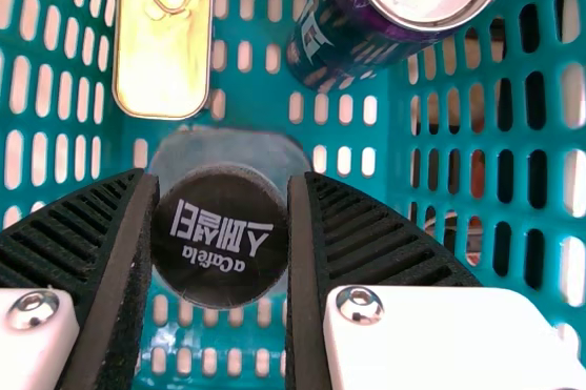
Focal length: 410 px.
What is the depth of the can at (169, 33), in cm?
23.7
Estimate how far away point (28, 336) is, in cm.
6.0
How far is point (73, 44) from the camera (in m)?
0.23
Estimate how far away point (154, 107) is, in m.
0.24
